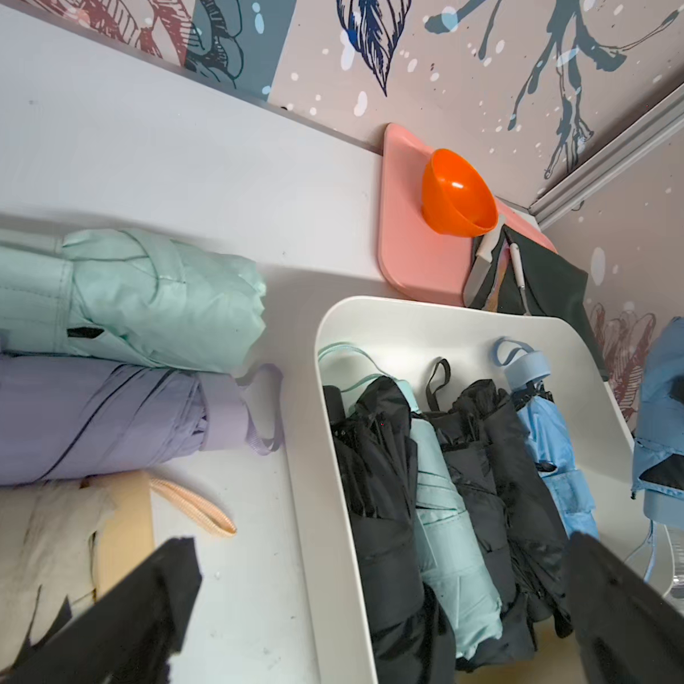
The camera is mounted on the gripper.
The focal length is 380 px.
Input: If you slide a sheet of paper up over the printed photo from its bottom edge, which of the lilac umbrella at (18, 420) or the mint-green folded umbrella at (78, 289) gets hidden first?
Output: the lilac umbrella
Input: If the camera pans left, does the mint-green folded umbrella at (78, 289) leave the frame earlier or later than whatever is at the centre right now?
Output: later
